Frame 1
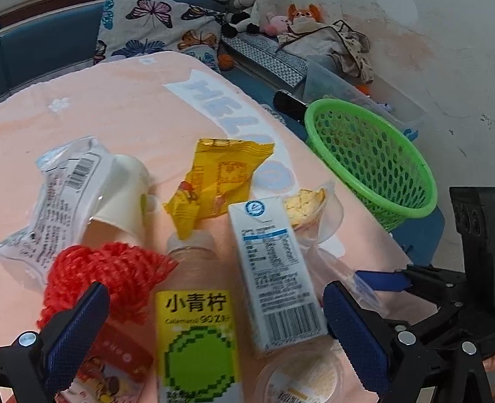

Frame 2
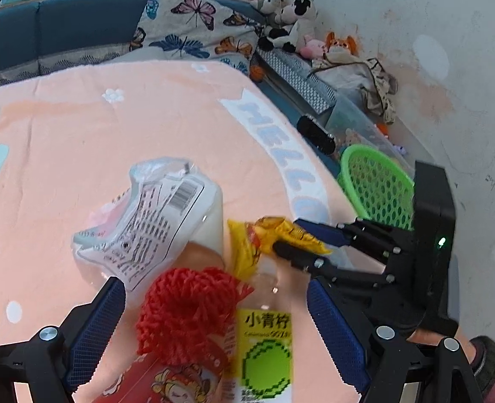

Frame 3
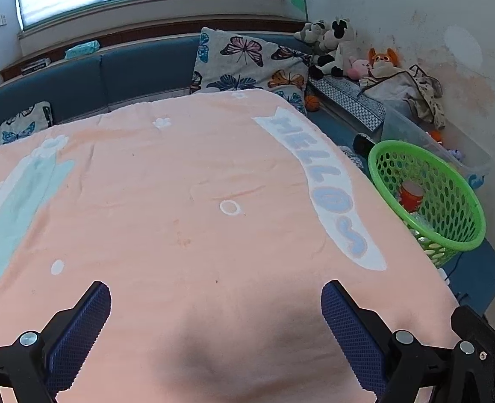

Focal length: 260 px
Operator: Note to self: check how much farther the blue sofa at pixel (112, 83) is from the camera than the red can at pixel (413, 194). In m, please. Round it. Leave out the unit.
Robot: 0.63
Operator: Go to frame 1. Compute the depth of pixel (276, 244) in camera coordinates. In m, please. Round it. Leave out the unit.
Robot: 0.18
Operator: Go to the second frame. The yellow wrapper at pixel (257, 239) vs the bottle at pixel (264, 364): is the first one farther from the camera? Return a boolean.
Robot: True
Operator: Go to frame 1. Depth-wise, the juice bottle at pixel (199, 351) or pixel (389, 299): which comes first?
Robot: juice bottle at pixel (199, 351)
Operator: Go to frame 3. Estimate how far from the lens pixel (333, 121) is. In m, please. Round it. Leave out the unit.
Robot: 1.24
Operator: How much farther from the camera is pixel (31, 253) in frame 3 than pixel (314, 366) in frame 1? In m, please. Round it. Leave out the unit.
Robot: 0.10
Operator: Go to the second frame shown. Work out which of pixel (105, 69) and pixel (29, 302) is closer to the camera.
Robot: pixel (29, 302)
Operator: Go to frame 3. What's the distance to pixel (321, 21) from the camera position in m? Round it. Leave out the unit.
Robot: 1.32
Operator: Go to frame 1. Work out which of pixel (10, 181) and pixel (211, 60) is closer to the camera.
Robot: pixel (10, 181)
